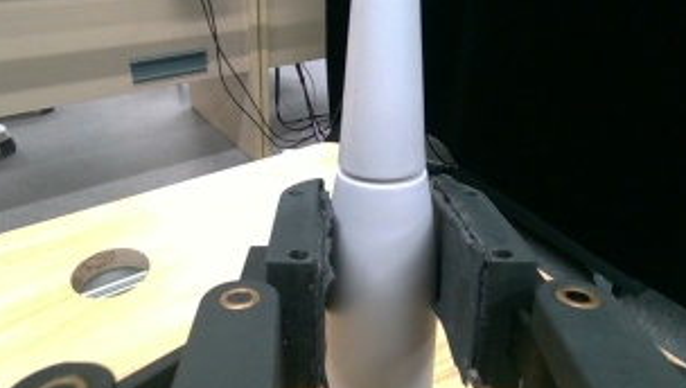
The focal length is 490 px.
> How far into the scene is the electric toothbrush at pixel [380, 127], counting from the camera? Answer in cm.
Looks like 9.2 centimeters.
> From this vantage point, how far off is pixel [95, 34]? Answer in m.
Roughly 1.174 meters.
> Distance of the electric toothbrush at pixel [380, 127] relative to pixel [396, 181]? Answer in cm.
About 1.1 centimeters, straight-line.
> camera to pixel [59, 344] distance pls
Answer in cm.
Looks like 27.1 centimeters.
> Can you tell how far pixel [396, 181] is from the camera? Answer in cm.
It's about 9.4 centimeters away.
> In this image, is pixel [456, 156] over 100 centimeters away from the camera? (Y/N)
Y
